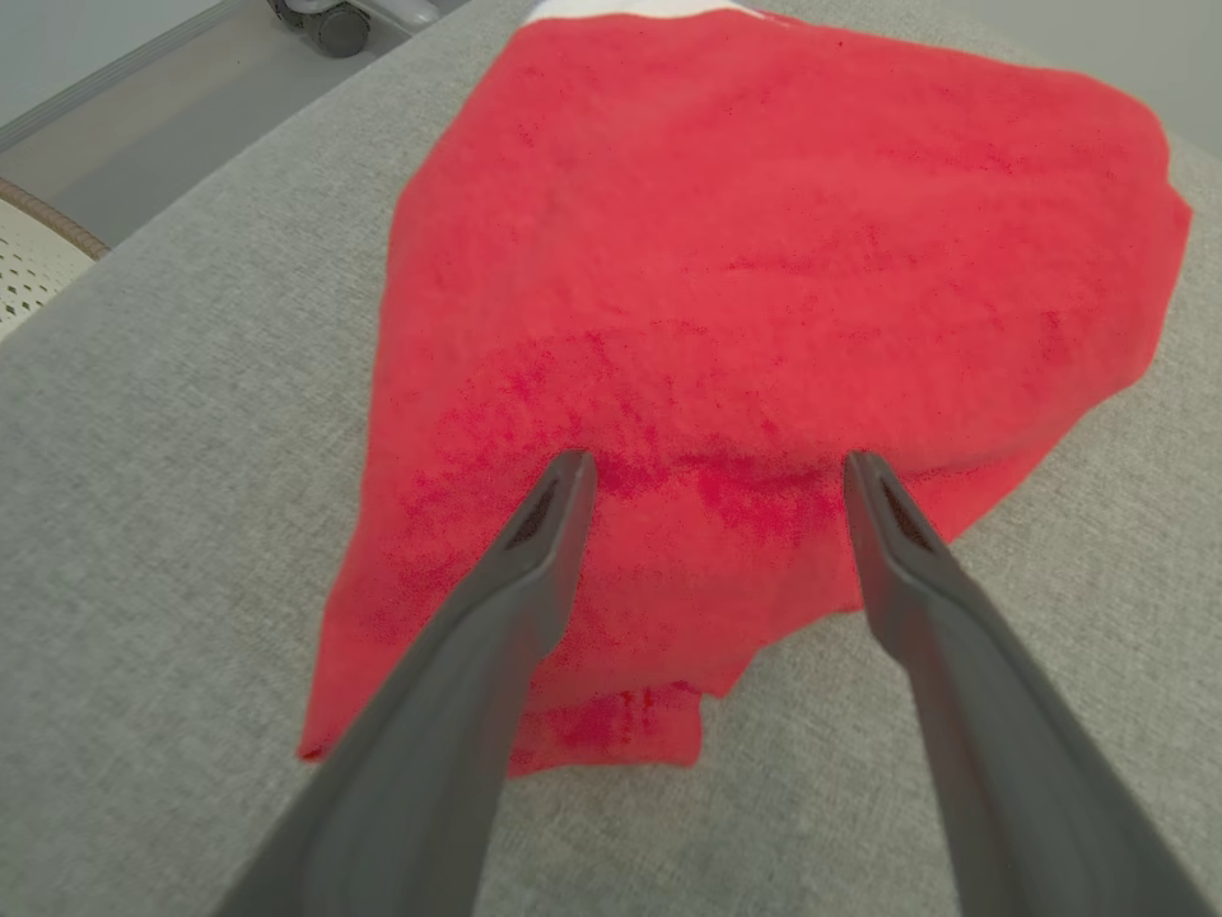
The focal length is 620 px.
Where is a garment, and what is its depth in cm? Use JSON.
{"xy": [763, 269], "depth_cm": 11.3}
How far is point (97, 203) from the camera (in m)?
0.543
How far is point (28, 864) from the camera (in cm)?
9.9
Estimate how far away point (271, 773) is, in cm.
11.1
